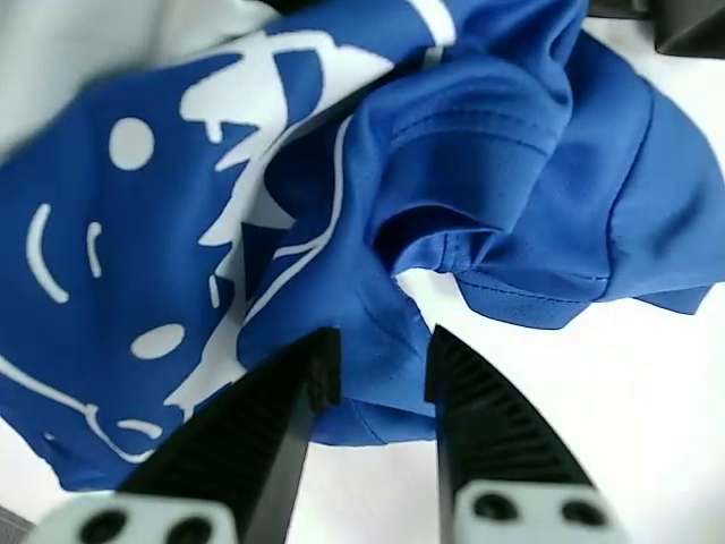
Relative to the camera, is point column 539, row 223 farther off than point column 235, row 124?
Yes.
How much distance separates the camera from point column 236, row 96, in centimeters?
9.8cm.
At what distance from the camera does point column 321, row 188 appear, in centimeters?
12.5cm.
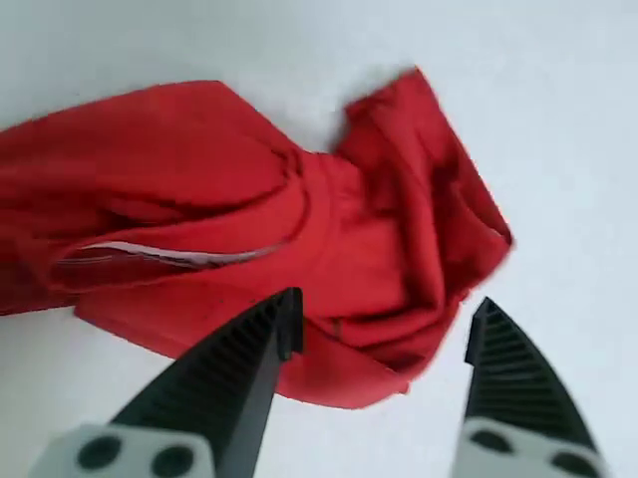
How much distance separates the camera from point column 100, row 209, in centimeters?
19.6cm.
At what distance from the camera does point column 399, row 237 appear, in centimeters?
23.4cm.
